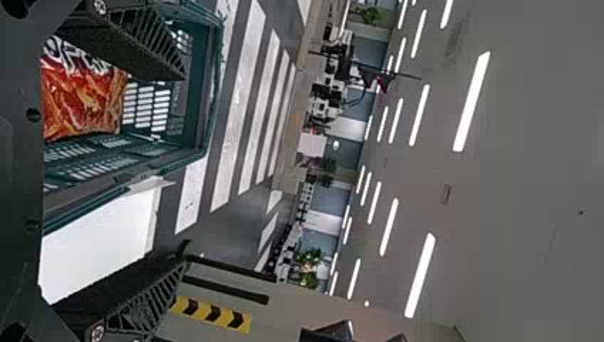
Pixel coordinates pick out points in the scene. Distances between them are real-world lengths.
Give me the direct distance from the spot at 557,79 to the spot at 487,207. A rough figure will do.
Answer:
The distance from the spot at 557,79 to the spot at 487,207 is 1.2 metres.
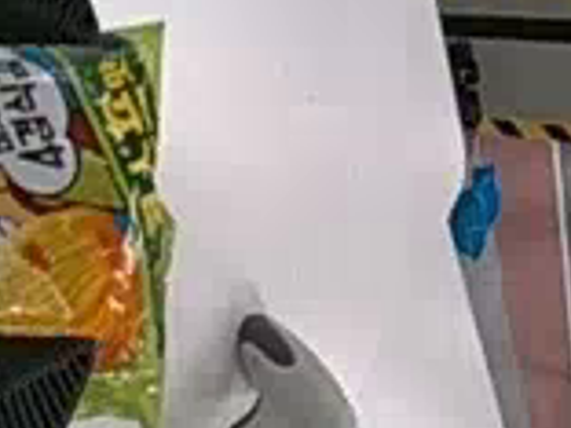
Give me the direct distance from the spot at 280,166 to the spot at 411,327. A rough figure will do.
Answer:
The distance from the spot at 280,166 to the spot at 411,327 is 0.4 metres.
